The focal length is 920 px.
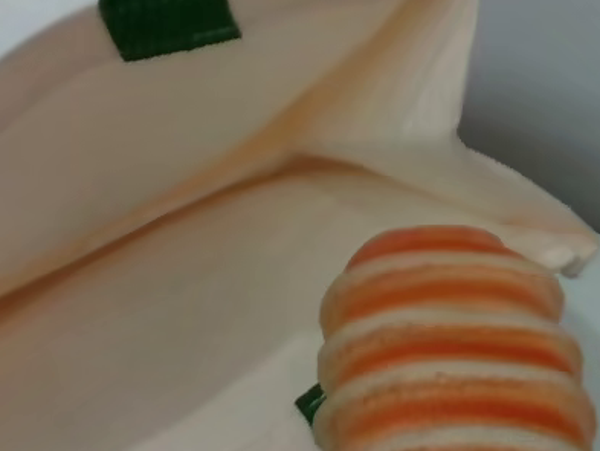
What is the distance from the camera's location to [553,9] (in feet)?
1.349

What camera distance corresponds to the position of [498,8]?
17.18 inches

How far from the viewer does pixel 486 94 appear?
48.0cm

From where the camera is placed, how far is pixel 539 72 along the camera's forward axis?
441mm

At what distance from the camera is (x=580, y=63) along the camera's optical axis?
1.369 ft

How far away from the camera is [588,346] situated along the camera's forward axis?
38.6 centimetres

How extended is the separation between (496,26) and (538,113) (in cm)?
4.7

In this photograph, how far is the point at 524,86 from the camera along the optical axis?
454 mm

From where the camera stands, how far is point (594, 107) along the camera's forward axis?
426 mm

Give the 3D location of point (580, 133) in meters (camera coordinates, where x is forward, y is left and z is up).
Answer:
(0.442, -0.132, 0.043)

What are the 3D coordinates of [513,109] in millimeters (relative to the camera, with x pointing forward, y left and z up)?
(470, -107, 58)

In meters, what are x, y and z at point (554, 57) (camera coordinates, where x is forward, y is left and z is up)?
(0.427, -0.115, 0.076)

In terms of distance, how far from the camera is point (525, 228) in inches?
16.20
